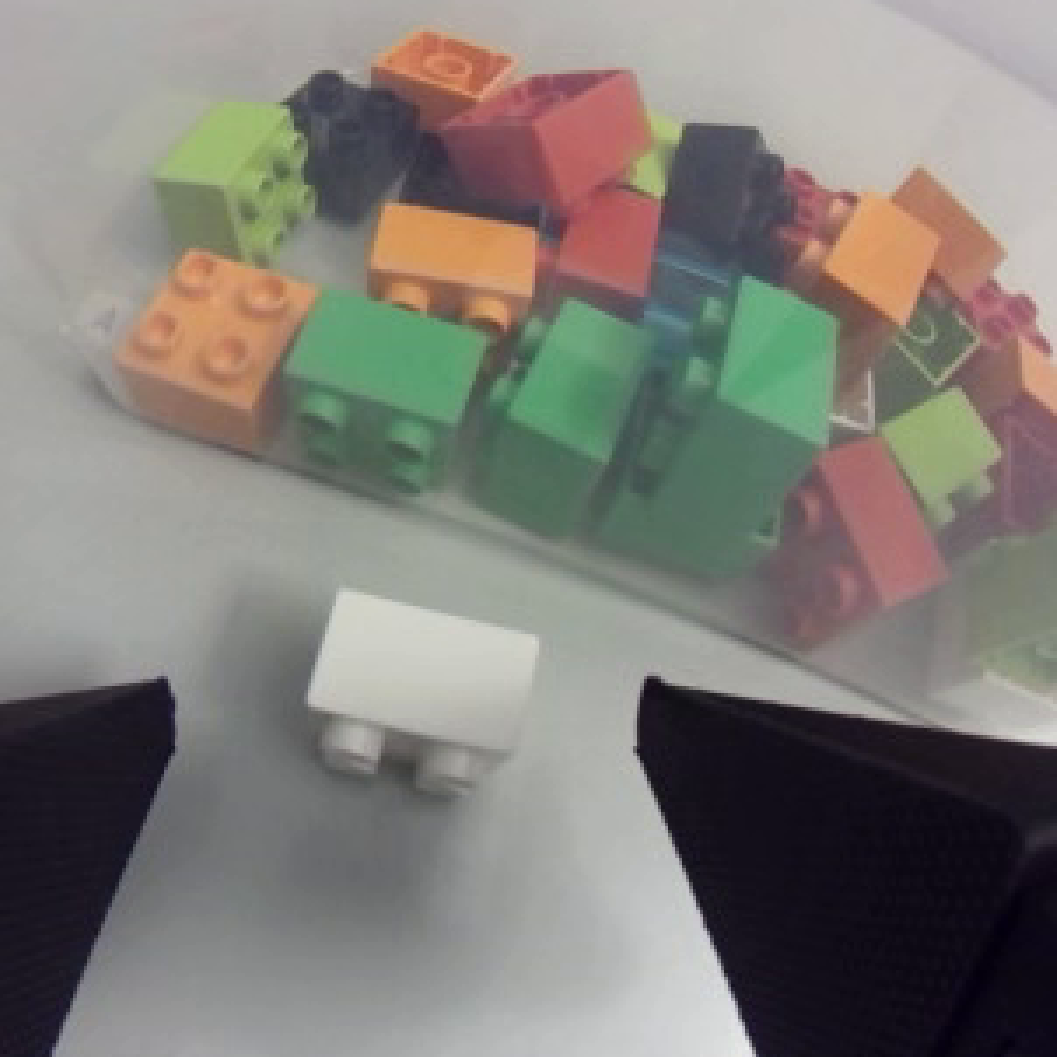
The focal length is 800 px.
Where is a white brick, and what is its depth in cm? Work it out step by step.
Location: (421, 677)
Edge pixels: (314, 673), (521, 723)
Size in pixels = √((521 - 314)² + (723 - 673)²) = 213 px
True size ≈ 3.1 cm
Depth = focal length · true size / size in pixels = 800 · 3.1 / 213 = 11.6 cm
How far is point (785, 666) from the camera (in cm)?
15.2
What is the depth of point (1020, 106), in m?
0.04
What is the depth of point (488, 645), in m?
0.12
